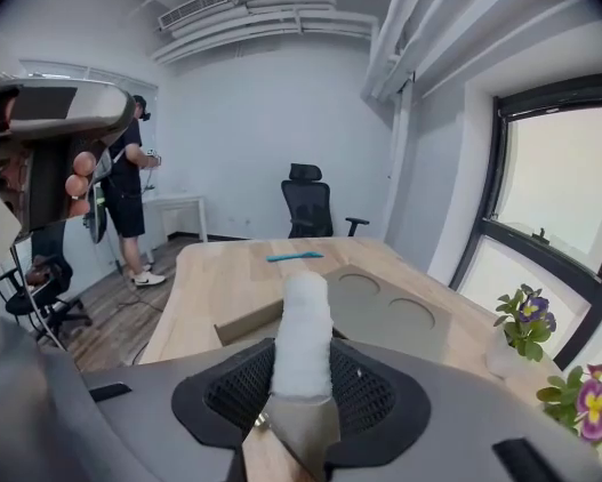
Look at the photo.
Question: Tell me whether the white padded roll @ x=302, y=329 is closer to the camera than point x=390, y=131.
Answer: Yes

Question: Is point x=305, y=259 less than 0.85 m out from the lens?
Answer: Yes

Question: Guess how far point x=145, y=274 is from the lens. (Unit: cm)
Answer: Around 136.1 cm

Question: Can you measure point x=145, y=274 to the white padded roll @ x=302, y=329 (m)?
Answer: Around 2.027 m

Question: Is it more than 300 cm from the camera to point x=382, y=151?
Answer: No

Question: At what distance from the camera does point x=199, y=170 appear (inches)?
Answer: Around 85.6 in

